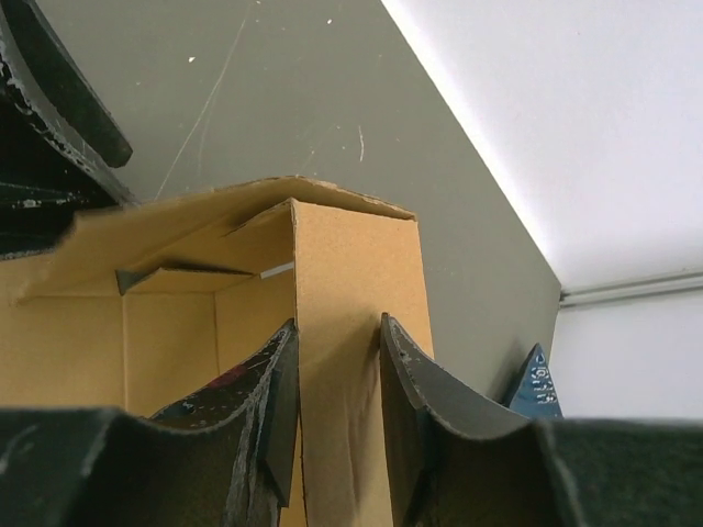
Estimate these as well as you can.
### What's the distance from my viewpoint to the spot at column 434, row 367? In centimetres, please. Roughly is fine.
Its depth is about 10 centimetres.

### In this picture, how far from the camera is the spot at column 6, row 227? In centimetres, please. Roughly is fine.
About 14 centimetres from the camera.

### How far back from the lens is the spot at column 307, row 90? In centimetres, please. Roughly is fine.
About 40 centimetres from the camera.

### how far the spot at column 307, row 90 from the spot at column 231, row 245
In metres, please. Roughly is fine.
They're about 0.27 metres apart.

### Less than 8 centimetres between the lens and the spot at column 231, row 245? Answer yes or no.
No

